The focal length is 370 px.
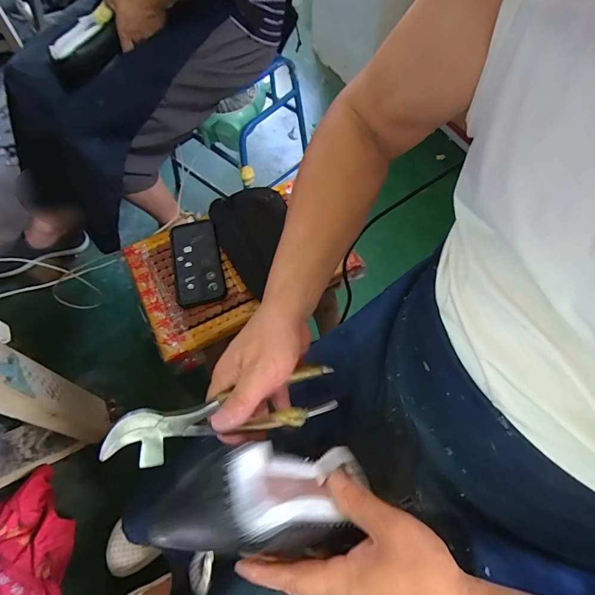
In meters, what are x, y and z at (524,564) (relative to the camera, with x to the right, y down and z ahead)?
(0.194, 0.228, 0.320)

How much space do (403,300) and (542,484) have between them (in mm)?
216

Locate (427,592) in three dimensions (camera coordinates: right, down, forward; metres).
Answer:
(0.088, 0.199, 0.253)

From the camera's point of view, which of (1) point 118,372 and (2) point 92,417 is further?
(1) point 118,372

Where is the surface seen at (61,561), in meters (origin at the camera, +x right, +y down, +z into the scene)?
(-0.520, 0.581, 0.824)

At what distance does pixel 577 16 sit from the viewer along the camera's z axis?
0.180 meters

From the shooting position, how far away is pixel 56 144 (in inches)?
29.70

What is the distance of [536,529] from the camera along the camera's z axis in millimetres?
307

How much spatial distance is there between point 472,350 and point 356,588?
7.29 inches

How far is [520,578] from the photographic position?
1.042 feet

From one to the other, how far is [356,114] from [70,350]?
103.3cm

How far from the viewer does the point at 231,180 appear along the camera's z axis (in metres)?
1.436

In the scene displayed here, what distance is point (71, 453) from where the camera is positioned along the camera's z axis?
0.880 metres

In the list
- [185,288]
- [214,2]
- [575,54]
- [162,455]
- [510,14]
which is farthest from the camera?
[214,2]

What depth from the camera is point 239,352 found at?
31.3 cm

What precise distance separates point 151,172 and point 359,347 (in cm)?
76.5

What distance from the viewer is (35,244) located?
41.96 inches

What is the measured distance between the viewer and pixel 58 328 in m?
1.142

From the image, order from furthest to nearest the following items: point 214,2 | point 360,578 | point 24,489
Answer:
point 24,489, point 214,2, point 360,578

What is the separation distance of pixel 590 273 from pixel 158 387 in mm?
1026

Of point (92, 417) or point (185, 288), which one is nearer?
point (185, 288)

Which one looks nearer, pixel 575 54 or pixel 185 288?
pixel 575 54

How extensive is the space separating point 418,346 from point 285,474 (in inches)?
6.31
